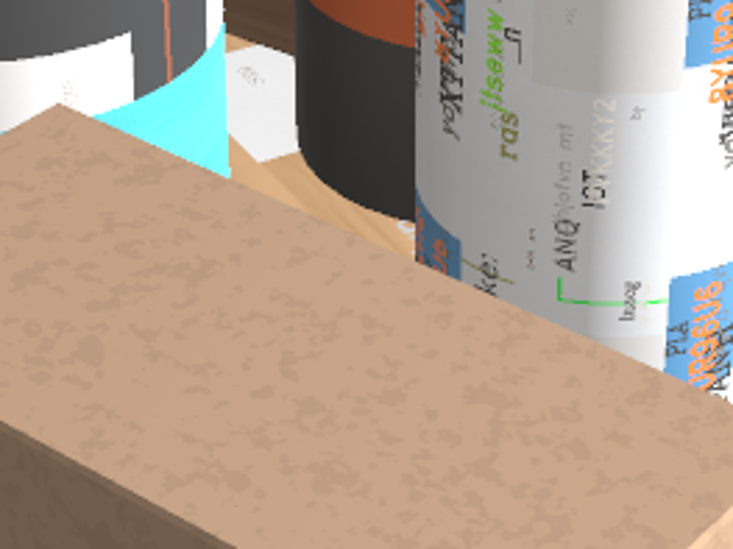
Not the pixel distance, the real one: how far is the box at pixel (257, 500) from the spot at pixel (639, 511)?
approximately 4.9 centimeters
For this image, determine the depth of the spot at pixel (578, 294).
approximately 42.9 centimeters
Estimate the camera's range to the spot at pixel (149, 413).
approximately 35.5 centimeters
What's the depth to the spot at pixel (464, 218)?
approximately 43.4 centimeters
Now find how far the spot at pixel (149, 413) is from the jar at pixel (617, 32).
approximately 9.9 centimeters
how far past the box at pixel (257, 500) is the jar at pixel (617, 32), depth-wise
approximately 6.0 centimeters
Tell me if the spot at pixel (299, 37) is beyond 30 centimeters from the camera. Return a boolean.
true
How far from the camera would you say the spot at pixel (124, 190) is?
approximately 40.1 centimeters
